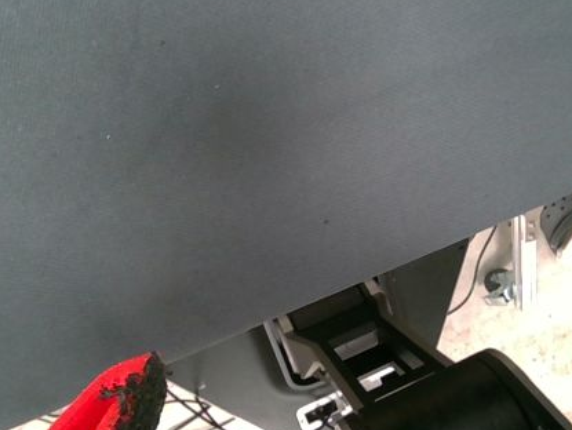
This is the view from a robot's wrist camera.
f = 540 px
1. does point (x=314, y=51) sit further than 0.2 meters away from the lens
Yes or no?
no
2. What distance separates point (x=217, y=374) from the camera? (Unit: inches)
Roughly 33.7 inches from the viewpoint.
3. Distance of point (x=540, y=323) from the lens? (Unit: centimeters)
Depth: 133.5 centimeters.
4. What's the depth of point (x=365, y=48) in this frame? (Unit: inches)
It's about 6.0 inches away.
